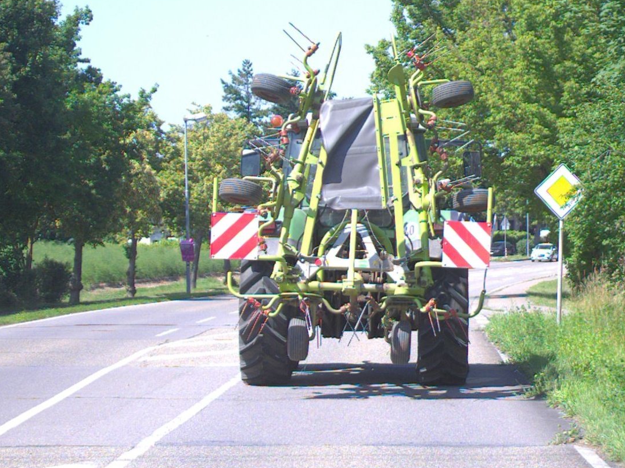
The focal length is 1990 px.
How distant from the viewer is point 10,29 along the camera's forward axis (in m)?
55.8

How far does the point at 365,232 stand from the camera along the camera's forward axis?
18.2m

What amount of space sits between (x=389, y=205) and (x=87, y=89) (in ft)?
148

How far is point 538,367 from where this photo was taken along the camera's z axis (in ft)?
72.9

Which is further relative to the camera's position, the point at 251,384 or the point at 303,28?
the point at 251,384

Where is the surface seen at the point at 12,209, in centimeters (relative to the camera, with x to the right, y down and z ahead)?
(-960, -77, 6399)

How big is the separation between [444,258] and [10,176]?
3934cm

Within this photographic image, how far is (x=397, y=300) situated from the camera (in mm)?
19912

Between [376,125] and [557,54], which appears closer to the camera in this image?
[376,125]

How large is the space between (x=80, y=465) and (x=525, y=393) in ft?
23.0

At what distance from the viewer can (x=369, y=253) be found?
65.4ft

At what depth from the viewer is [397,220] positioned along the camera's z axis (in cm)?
1978

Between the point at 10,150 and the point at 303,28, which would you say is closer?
the point at 303,28

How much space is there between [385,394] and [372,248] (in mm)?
1764

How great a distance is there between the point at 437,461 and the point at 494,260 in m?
4.33

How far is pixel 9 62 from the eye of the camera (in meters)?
54.4

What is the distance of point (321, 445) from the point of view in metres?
14.2

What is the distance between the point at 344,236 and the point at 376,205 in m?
1.76

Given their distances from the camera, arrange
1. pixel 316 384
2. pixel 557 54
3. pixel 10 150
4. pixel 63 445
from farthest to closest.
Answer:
pixel 557 54, pixel 10 150, pixel 316 384, pixel 63 445

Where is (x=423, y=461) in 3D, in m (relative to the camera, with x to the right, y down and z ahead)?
(0.74, 1.50, 13.15)

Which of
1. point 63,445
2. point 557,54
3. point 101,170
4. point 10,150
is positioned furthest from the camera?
point 101,170

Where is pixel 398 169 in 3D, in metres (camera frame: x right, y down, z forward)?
(0.75, -0.57, 17.36)

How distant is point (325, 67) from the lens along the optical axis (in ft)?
60.4
